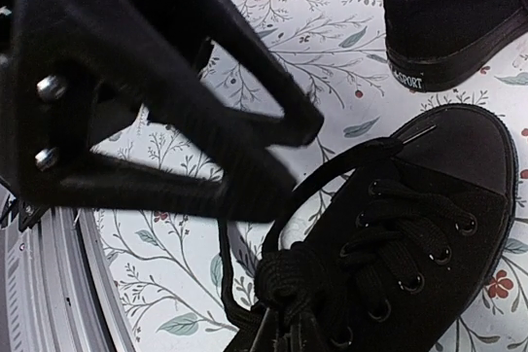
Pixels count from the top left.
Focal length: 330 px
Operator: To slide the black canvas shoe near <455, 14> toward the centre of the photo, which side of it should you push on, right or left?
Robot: right
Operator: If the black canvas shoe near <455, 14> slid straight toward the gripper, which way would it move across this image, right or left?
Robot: left
